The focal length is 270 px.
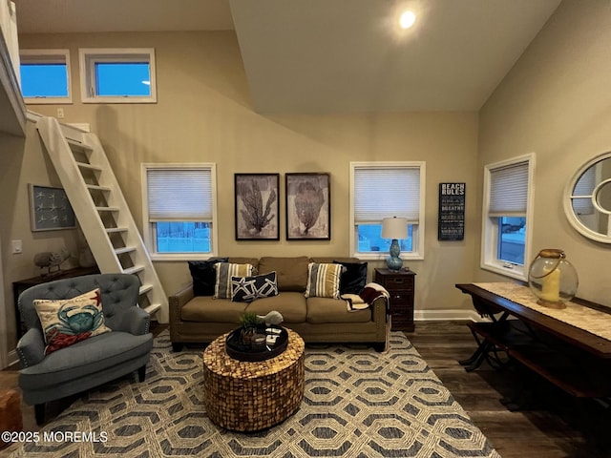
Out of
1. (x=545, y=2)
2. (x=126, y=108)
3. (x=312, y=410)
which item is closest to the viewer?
(x=312, y=410)

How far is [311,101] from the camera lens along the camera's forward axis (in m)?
3.59

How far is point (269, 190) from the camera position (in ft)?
12.4

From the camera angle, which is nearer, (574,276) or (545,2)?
(574,276)

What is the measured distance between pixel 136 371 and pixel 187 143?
2.81m

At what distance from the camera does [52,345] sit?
6.88ft

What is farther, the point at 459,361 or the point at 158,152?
the point at 158,152

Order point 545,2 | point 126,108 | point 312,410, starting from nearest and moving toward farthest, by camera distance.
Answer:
point 312,410, point 545,2, point 126,108

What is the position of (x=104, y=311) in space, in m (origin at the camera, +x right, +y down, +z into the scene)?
(-1.88, 0.77, 2.53)

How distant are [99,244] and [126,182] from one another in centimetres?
117

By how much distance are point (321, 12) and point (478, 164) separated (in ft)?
9.12

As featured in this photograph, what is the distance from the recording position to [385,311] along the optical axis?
115 inches

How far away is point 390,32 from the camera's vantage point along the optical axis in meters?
2.80

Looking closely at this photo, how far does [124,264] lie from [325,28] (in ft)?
12.4

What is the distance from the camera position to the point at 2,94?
2182 millimetres

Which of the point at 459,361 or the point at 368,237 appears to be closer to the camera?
the point at 459,361

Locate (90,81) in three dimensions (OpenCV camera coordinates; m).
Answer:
(-2.97, -2.04, 3.73)

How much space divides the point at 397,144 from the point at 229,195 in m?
2.46

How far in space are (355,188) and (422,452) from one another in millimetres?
2908

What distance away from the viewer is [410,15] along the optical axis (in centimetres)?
262

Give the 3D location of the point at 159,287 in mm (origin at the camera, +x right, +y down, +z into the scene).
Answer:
(-1919, 774, 3561)

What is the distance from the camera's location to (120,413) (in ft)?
6.73

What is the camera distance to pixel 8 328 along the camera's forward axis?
2709mm
